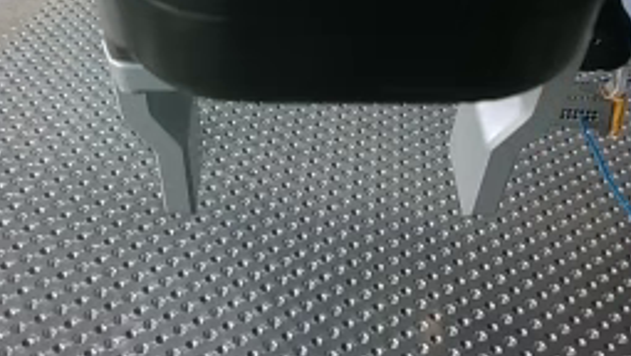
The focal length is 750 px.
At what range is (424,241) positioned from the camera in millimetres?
596

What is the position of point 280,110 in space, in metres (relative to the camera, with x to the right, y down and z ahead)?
(-0.033, -0.066, 0.721)

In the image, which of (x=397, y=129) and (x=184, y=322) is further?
(x=397, y=129)

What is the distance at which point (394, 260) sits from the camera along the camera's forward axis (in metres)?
0.575

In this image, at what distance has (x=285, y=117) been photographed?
0.710 metres

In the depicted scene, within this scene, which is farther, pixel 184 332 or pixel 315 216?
pixel 315 216

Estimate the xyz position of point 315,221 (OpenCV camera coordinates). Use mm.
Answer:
(0, 34, 598)

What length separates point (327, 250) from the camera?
0.572 metres

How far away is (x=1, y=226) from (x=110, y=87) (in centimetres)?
21.0

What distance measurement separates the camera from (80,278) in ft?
1.689

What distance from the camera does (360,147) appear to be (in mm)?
688

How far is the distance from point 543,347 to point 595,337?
0.143 ft

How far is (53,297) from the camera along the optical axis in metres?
0.498

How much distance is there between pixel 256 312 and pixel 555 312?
0.217 meters

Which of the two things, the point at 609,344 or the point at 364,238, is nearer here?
the point at 609,344

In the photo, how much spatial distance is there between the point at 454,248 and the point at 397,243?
44mm

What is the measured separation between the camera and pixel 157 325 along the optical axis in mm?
492

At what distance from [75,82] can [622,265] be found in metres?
0.507

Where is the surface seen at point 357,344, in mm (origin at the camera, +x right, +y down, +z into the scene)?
(28, 111, 504)

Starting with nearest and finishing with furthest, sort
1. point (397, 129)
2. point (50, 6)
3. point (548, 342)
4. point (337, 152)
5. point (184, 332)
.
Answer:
point (184, 332) < point (548, 342) < point (337, 152) < point (397, 129) < point (50, 6)

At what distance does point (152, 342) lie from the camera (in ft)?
1.577

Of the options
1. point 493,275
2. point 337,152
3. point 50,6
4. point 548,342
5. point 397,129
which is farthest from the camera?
point 50,6

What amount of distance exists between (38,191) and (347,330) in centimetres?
26.5
